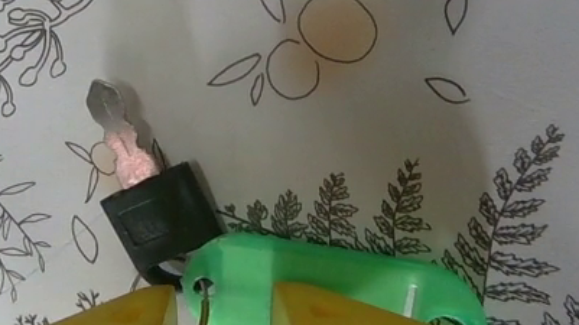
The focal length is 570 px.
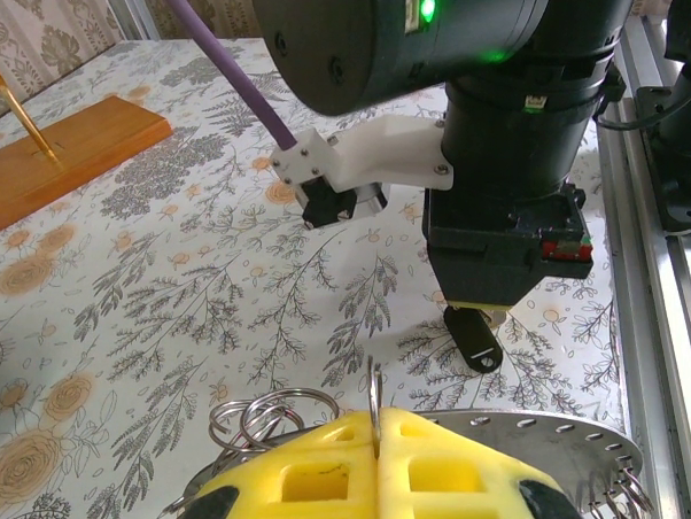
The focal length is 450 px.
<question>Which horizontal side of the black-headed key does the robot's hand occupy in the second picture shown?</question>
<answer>left</answer>
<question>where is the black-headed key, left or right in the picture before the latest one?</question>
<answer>left</answer>
